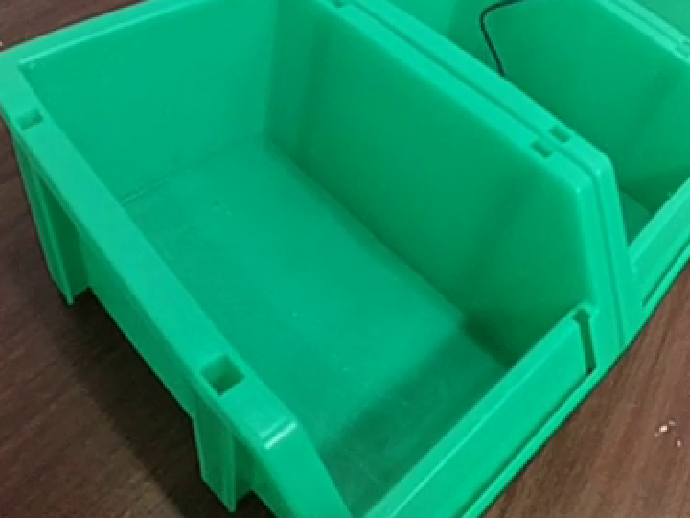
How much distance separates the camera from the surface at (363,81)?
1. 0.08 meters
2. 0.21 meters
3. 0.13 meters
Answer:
2. 0.21 meters
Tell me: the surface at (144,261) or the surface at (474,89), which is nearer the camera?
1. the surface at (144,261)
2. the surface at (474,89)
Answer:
1. the surface at (144,261)
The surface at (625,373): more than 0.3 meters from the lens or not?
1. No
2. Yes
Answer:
1. No
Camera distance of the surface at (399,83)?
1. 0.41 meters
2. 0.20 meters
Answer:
2. 0.20 meters
